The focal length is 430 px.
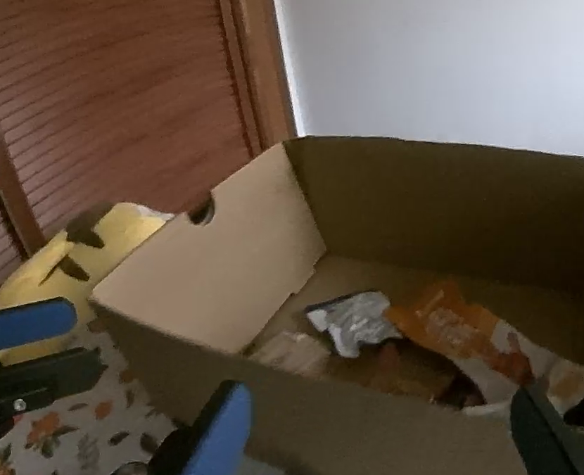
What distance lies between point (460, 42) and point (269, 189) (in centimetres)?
168.9

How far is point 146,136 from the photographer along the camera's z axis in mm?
944

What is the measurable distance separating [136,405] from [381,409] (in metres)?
0.255

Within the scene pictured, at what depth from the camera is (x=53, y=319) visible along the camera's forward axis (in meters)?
0.189

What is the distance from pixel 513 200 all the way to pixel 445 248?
7.9 cm

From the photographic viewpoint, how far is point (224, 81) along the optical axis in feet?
3.666

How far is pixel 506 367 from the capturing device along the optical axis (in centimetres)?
25.4

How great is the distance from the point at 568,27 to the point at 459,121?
0.687 meters

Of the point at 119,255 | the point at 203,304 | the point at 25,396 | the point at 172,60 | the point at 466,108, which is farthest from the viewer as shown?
the point at 466,108

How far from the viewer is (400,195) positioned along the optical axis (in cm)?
36.3

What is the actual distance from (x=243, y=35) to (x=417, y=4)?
39.10 inches

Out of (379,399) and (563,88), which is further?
(563,88)

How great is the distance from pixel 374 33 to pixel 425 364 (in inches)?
75.57

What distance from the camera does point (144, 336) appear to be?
0.709 ft

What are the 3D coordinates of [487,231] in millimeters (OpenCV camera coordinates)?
(160, -7, 333)

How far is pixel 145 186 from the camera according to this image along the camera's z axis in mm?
958

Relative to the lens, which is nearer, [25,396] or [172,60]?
[25,396]

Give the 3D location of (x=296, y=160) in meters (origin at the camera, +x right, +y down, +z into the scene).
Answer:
(0.003, -0.072, 0.405)

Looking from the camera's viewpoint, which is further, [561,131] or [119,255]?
[561,131]

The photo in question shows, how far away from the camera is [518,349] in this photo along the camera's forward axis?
264 mm

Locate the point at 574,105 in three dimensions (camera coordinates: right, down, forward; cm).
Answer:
(116.6, -60.1, 150.3)

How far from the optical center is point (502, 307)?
324 mm

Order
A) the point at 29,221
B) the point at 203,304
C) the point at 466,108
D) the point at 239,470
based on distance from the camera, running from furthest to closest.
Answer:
the point at 466,108 → the point at 29,221 → the point at 203,304 → the point at 239,470
